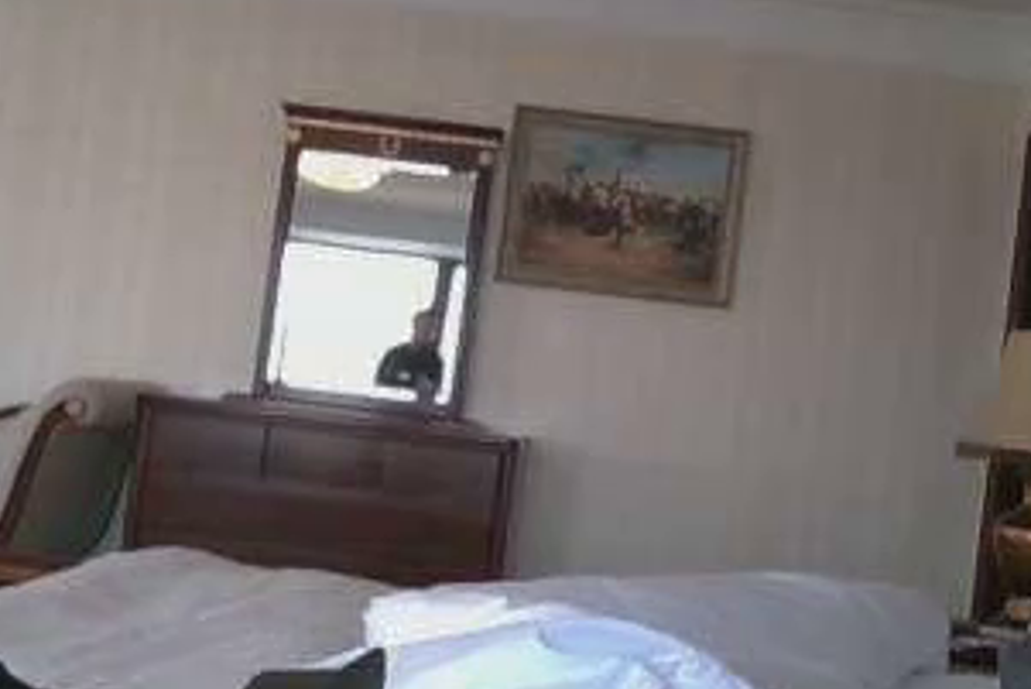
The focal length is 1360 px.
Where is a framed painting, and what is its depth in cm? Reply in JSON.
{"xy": [621, 207], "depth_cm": 445.3}
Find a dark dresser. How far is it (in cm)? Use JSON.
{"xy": [255, 481], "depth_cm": 397.8}
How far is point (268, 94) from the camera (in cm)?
445.3
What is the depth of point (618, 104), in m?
4.46
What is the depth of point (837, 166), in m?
4.47
